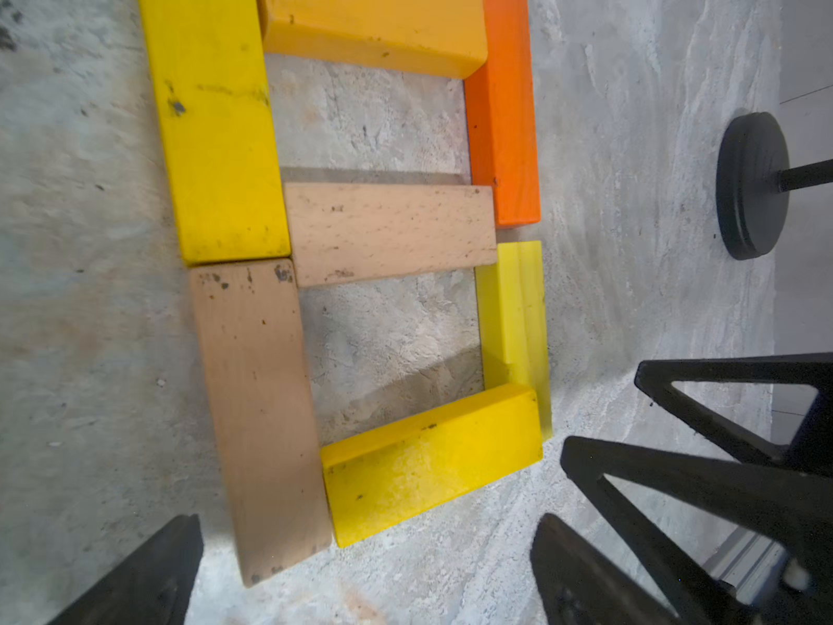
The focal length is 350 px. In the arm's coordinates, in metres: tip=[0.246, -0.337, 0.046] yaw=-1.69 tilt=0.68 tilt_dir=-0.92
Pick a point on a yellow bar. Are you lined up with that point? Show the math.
Yellow bar: at (398, 470)
Where the gripper would land if lowered straight down: (336, 496)
Offset right in the picture ~ 0.024 m
Offset up in the picture ~ 0.003 m
Picture right, in the arm's axes = (cos(yaw), sin(yaw)) = (cos(-1.69), sin(-1.69)) = (-0.119, -0.993)
Picture up, in the arm's axes = (-sin(yaw), cos(yaw)) = (0.993, -0.119)
Move = offset right * picture right + offset up * picture up = 0.024 * (-0.119, -0.993) + 0.003 * (0.993, -0.119) = (0.000, -0.024) m
New position = tip + move = (0.246, -0.337) + (0.000, -0.024) = (0.246, -0.361) m
Length of the move = sqrt(0.000**2 + (-0.024)**2) = 0.024 m
Lined up (within 0.02 m)? 0.024 >= 0.02, so no
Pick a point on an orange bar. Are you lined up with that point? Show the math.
Orange bar: at (499, 87)
Where the gripper would land if lowered straight down: (336, 496)
Offset right in the picture ~ 0.075 m
Offset up in the picture ~ 0.142 m
Picture right, in the arm's axes = (cos(yaw), sin(yaw)) = (cos(-1.69), sin(-1.69)) = (-0.119, -0.993)
Picture up, in the arm's axes = (-sin(yaw), cos(yaw)) = (0.993, -0.119)
Move = offset right * picture right + offset up * picture up = 0.075 * (-0.119, -0.993) + 0.142 * (0.993, -0.119) = (0.132, -0.091) m
New position = tip + move = (0.246, -0.337) + (0.132, -0.091) = (0.378, -0.428) m
Length of the move = sqrt(0.132**2 + (-0.091)**2) = 0.160 m
Lined up (within 0.02 m)? 0.160 >= 0.02, so no
